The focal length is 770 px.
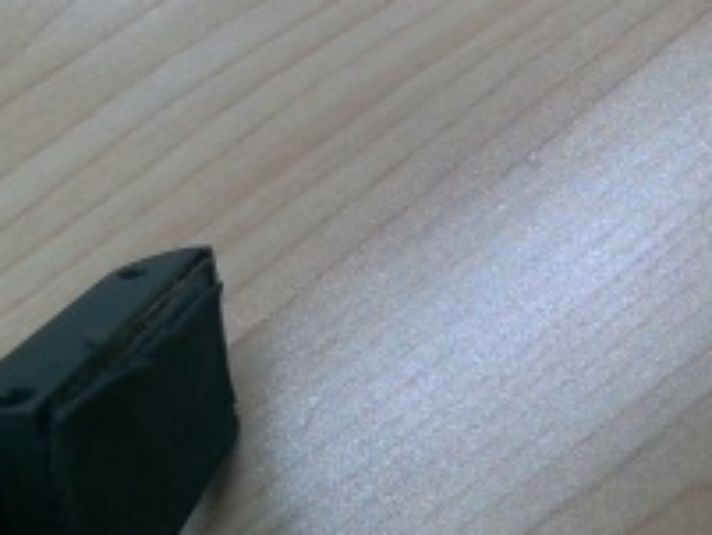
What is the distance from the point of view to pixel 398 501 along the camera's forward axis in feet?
0.316

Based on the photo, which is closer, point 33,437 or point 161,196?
point 33,437

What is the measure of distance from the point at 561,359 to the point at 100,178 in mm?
74

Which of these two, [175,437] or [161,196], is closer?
[175,437]

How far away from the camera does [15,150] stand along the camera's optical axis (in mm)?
129

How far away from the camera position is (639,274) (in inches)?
4.15

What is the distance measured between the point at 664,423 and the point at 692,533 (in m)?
0.014

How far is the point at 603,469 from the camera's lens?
94 millimetres

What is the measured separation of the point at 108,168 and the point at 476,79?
0.059 m

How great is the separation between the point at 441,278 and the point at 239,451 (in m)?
0.036

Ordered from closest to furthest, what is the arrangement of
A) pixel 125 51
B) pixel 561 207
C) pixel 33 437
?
1. pixel 33 437
2. pixel 561 207
3. pixel 125 51

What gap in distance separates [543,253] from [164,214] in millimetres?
56

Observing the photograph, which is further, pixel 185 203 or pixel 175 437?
pixel 185 203

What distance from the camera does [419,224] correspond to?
114 millimetres

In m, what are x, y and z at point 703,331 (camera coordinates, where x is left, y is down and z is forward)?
(-0.048, 0.009, 0.100)

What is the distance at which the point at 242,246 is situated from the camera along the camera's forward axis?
0.116 metres

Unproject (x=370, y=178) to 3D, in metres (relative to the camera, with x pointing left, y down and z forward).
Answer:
(-0.003, -0.013, 0.119)

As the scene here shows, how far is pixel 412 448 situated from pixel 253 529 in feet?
0.072

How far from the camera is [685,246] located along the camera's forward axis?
10.6 centimetres

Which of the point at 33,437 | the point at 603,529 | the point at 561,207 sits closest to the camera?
the point at 33,437

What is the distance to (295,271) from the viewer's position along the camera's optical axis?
113mm

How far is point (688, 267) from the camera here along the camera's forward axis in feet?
0.344

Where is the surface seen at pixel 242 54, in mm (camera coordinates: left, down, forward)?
(18, -35, 133)
